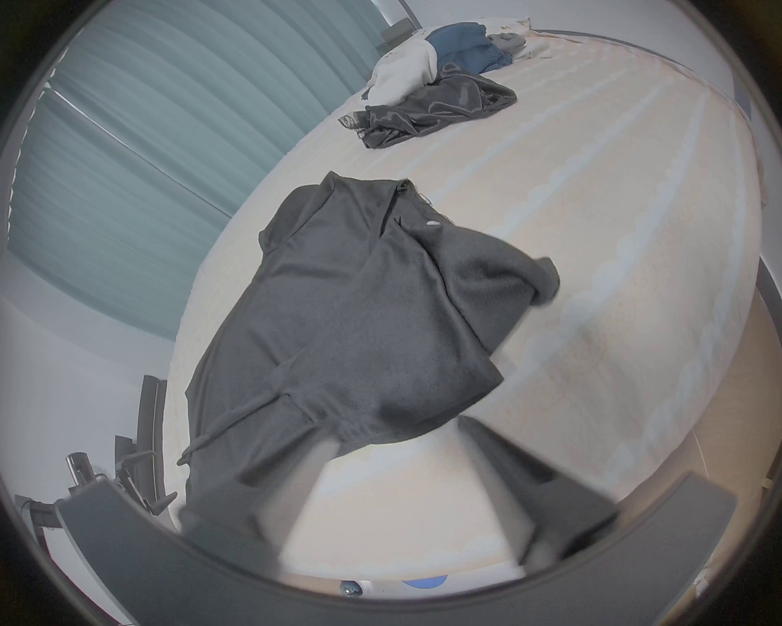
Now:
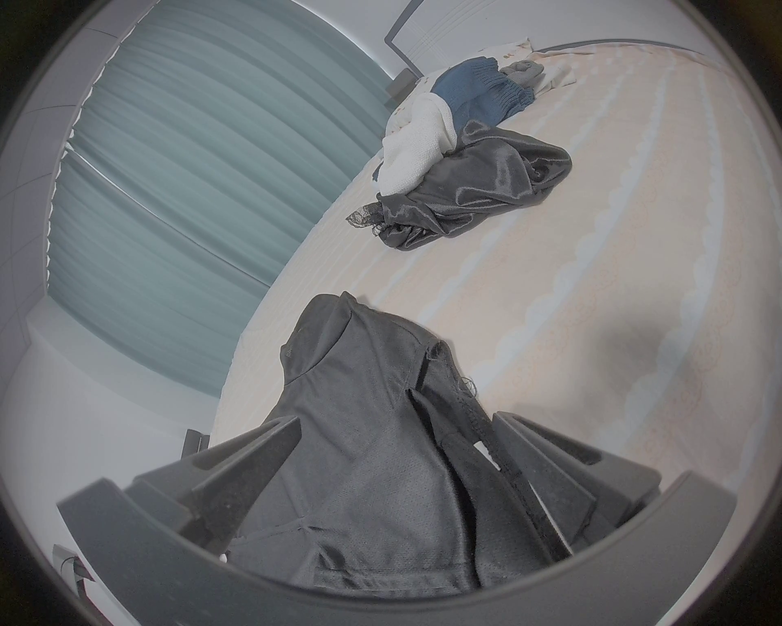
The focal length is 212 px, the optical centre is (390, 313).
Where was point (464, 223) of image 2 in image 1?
[432, 126]
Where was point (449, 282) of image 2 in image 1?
[416, 158]
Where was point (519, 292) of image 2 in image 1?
[463, 156]
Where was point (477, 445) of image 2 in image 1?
[431, 222]
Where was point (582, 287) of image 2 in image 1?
[503, 151]
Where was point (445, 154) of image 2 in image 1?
[426, 84]
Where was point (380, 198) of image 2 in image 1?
[368, 108]
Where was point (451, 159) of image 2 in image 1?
[430, 86]
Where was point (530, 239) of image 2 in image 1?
[475, 133]
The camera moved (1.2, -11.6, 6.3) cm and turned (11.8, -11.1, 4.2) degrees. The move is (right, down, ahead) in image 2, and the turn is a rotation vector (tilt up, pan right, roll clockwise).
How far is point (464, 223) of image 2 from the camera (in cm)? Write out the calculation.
In image 1: (432, 126)
Lens distortion: too large to triangulate
Estimated depth ≈ 19.5 cm
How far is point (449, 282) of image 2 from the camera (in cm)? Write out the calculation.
In image 1: (416, 158)
Lens distortion: too large to triangulate
Estimated depth ≈ 18.6 cm
